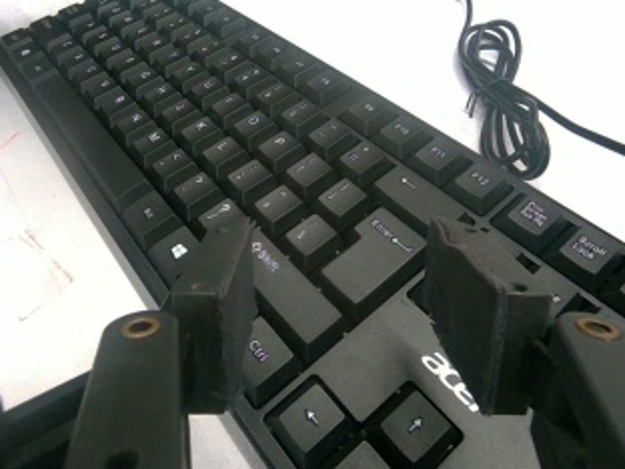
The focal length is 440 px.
Q: Hey, could you tell me where the space bar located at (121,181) sits relative to the gripper camera? Give me x, y, z in centimeters, with the axes defined as x right, y down, z forward.
A: [-7.3, -2.0, 17.7]
Q: Give the Acer logo's coordinates in the camera frame, in centimeters, with axes x right, y down, z forward.
A: [3.8, 3.8, 12.2]
Q: Relative to the camera, what is the 3D location of the Enter key? Give three values in centimeters along the axes x right, y down, z forward.
A: [2.6, 1.1, 13.9]
